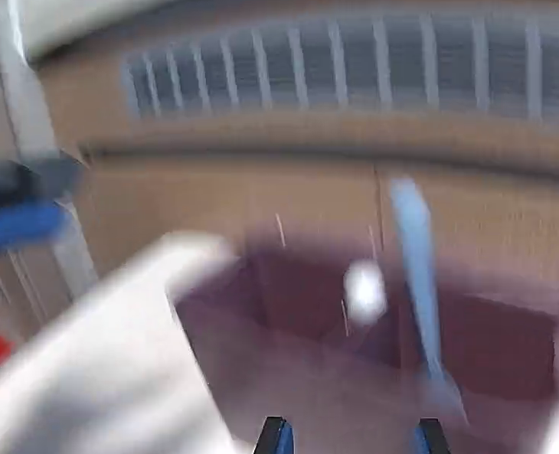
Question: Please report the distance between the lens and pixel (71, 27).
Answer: 19.5 inches

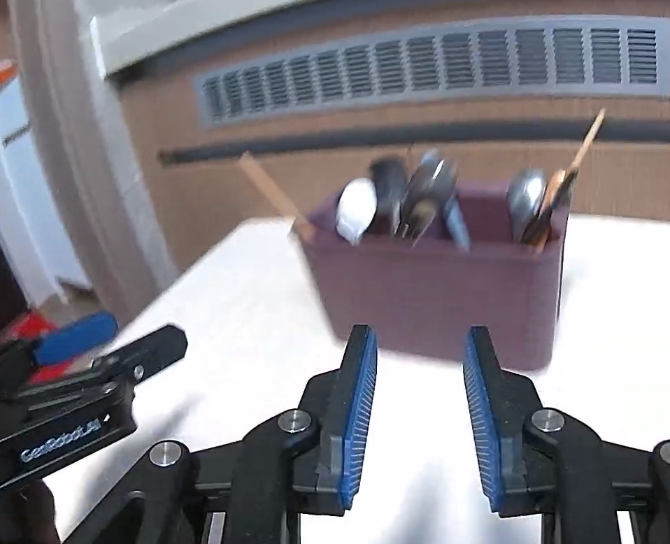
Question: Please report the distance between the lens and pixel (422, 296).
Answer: 10.8 inches

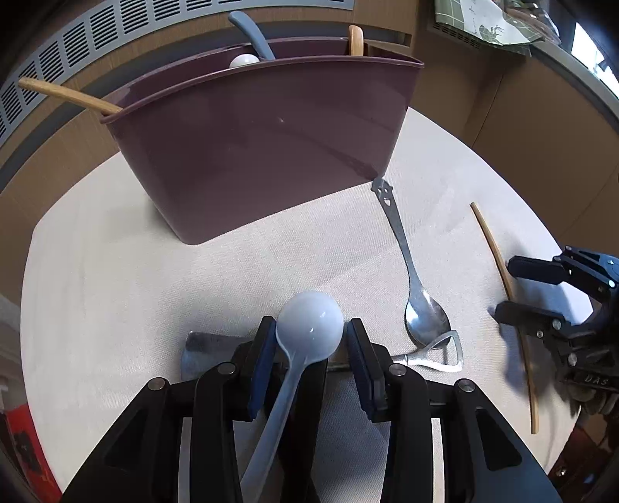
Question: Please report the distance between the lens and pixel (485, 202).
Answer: 7.3 inches

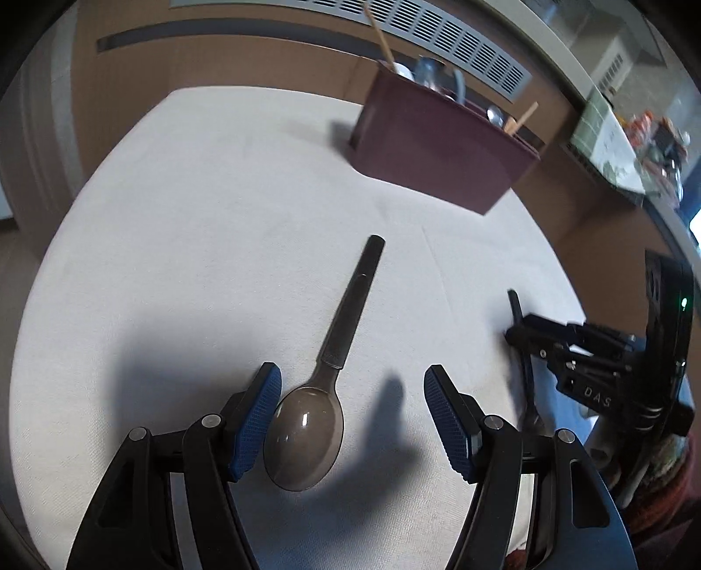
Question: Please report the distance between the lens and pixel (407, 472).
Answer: 4.5 inches

